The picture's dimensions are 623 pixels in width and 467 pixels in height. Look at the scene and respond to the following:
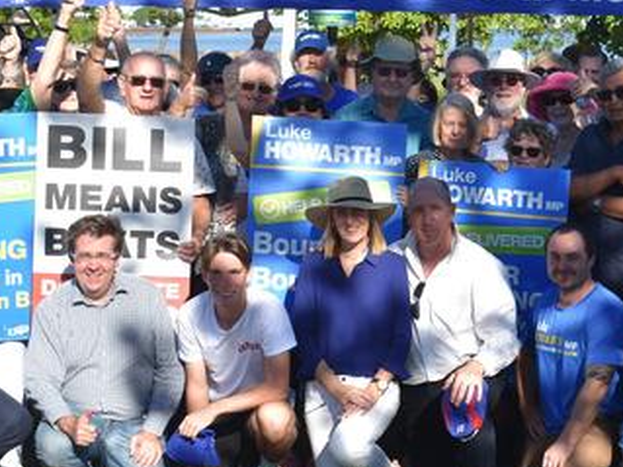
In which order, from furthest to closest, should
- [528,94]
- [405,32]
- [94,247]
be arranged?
[405,32], [528,94], [94,247]

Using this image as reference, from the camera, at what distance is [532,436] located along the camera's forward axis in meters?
7.90

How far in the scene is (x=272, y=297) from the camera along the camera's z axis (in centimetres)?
812

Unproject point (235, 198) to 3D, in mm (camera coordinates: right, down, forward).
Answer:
(-417, -193, 8849)

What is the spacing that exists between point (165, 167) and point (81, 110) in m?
0.59

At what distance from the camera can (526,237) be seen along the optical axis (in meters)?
8.28

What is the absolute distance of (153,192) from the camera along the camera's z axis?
8.53 m

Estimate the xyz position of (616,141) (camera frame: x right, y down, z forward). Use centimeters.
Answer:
(156, -47, 825)

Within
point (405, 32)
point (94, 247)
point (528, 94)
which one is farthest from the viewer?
point (405, 32)

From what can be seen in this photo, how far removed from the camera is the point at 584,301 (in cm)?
760

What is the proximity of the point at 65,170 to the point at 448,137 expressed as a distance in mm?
2016

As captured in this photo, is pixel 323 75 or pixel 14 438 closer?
pixel 14 438

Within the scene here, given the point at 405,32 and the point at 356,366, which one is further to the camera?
the point at 405,32

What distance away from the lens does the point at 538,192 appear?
8.20 metres

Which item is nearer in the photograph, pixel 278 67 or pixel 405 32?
pixel 278 67

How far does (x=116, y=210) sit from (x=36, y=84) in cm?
82

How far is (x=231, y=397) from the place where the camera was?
8.06 meters

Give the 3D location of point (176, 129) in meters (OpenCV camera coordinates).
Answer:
(-0.71, -0.54, 8.49)

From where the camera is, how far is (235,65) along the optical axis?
358 inches

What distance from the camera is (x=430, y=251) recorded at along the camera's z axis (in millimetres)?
7950

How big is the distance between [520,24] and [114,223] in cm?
1962

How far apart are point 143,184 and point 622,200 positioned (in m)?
2.49

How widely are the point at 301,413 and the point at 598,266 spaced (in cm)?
171
